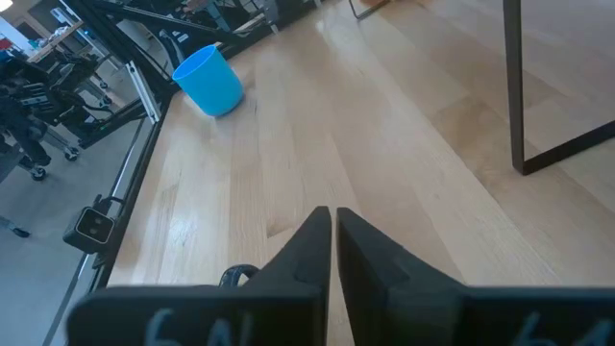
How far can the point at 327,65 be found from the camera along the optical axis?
0.47m

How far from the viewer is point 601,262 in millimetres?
168

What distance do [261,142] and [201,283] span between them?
0.20m

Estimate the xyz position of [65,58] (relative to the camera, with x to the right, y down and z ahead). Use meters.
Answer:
(-0.739, -0.350, 0.931)

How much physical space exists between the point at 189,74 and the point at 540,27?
44.6cm

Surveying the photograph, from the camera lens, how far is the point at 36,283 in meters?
2.28

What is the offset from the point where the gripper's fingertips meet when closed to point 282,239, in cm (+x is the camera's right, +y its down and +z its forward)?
(-3.5, 4.4, 18.3)

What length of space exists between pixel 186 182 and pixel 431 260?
0.36 m

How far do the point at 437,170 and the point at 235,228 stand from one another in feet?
0.69

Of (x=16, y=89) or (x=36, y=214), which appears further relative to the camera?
(x=36, y=214)

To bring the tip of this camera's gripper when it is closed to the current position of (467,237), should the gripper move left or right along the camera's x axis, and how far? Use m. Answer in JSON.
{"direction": "right", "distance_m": 0.098}

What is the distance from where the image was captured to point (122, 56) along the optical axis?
0.65m

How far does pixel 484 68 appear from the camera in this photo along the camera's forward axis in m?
0.31

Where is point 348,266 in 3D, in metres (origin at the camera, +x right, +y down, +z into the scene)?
(0.011, 0.025, 0.083)

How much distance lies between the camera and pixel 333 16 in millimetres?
584

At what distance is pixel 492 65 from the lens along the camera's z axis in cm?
30.4

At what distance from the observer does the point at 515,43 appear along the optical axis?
0.17m

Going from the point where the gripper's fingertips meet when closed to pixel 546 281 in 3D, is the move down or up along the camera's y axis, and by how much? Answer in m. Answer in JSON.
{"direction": "down", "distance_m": 0.042}

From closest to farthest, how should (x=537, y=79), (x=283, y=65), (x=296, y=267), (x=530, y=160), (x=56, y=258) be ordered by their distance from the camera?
(x=296, y=267), (x=530, y=160), (x=537, y=79), (x=283, y=65), (x=56, y=258)

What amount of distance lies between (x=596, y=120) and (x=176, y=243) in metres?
0.41

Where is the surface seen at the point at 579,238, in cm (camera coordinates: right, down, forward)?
(15.8, 3.8, 18.0)

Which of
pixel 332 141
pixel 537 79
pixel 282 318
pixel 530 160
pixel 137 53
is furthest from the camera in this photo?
pixel 137 53

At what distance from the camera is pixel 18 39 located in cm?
310.1

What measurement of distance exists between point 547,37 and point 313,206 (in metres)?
0.27

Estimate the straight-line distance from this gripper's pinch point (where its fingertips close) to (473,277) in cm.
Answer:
13.4

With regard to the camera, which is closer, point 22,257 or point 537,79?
point 537,79

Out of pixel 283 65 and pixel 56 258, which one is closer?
pixel 283 65
